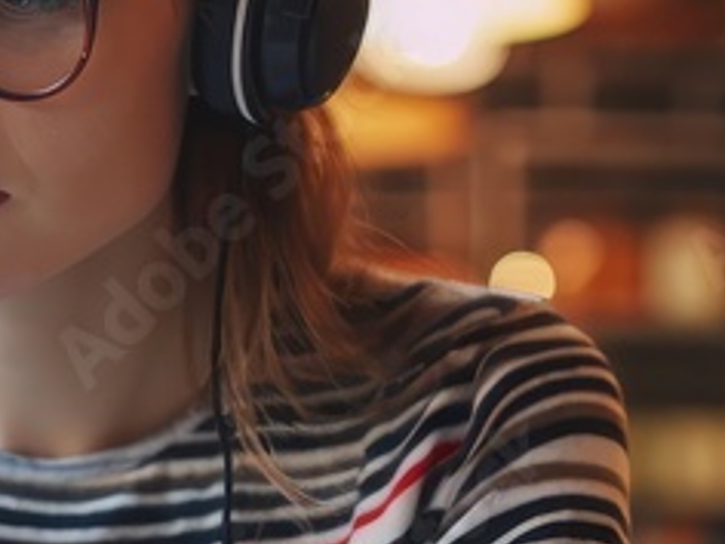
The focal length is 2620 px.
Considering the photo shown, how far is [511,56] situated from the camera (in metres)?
7.04

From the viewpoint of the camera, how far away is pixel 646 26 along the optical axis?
6.39m

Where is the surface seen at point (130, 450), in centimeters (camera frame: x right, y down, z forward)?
(-10, 8, 113)

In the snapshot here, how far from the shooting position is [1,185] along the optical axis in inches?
40.0

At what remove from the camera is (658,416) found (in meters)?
7.02

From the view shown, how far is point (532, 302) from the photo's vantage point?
116 cm

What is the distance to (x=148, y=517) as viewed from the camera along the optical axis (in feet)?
3.67

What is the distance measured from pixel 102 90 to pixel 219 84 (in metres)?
0.06

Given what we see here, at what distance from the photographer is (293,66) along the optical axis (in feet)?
3.50

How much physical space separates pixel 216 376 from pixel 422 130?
15.6 ft

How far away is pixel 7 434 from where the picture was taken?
115cm

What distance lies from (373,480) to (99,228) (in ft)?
0.53

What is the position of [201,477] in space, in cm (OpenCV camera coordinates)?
(-7, 9, 112)

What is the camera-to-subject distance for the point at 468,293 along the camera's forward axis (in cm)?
117

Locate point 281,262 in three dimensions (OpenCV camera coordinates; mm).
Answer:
(-36, -4, 1166)
